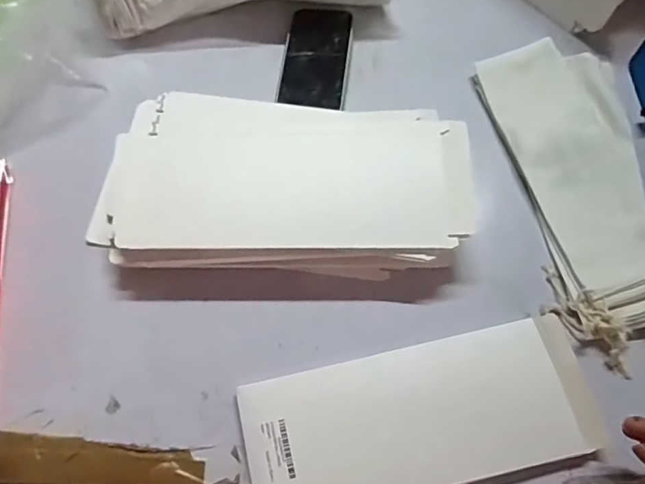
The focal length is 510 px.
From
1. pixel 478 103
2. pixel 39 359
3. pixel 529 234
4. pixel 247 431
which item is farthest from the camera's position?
pixel 478 103

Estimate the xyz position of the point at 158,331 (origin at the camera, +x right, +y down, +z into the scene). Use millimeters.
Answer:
(-162, 88, 491)

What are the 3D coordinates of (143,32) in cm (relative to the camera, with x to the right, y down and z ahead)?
(-22.2, -25.7, 64.0)

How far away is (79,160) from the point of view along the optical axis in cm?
56.7

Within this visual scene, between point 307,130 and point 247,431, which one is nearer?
point 247,431

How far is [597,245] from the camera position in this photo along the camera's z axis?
49.7 centimetres

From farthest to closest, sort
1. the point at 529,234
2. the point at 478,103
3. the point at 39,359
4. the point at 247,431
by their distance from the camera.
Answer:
1. the point at 478,103
2. the point at 529,234
3. the point at 39,359
4. the point at 247,431

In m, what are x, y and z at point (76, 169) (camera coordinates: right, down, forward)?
(-0.273, -0.080, 0.563)

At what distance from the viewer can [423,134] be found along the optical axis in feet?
1.707

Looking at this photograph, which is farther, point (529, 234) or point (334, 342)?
point (529, 234)

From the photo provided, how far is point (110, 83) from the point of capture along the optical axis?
609 millimetres

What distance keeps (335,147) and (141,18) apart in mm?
305

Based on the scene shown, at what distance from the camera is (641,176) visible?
556mm

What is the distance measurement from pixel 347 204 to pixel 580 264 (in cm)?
23.0

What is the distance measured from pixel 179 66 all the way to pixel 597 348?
1.802 ft

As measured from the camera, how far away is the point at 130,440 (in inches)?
17.67

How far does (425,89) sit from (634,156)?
0.234m

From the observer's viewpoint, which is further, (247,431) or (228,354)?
(228,354)

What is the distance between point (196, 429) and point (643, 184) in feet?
1.678

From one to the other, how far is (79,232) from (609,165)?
55.1 centimetres

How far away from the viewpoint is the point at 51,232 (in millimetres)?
531

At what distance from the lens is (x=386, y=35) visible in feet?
2.093

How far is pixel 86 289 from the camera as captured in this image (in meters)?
0.507
